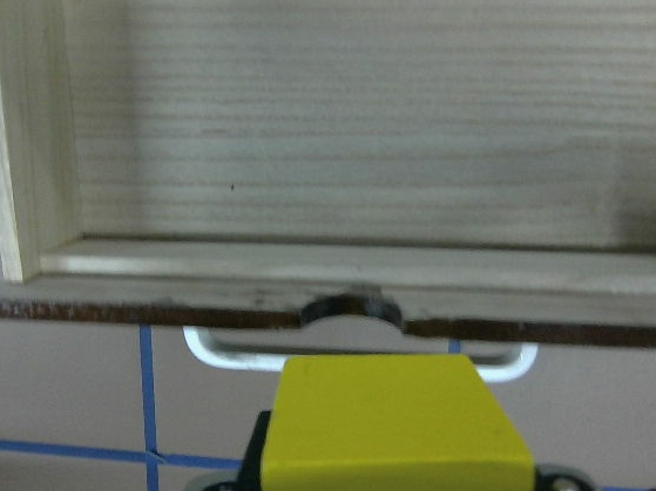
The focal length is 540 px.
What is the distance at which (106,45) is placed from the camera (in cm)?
27.6

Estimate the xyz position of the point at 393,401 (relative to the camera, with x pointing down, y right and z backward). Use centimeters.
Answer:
(3.7, 1.5, -12.7)

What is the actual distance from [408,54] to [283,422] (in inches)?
7.87

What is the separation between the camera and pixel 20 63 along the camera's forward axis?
0.253m

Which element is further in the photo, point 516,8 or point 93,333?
point 93,333

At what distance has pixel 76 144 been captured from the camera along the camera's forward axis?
287 mm

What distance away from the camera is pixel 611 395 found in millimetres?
391

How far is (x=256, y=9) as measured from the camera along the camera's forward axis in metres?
0.265

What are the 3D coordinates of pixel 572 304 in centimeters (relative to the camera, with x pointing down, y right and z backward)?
(2.7, 11.2, -24.7)

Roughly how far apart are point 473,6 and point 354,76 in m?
0.064

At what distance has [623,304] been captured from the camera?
24.7 centimetres

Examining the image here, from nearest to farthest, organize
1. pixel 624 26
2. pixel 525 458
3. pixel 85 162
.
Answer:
pixel 525 458
pixel 624 26
pixel 85 162

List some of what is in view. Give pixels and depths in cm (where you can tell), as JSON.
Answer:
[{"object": "metal handle", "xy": [218, 355]}, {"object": "pale tray floor", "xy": [365, 110], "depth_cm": 26.8}, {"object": "block", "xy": [396, 442], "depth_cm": 11.2}]

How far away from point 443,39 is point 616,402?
11.62 inches

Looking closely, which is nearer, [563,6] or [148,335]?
[563,6]

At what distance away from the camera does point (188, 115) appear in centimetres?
27.7

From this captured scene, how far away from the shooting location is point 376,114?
268 millimetres
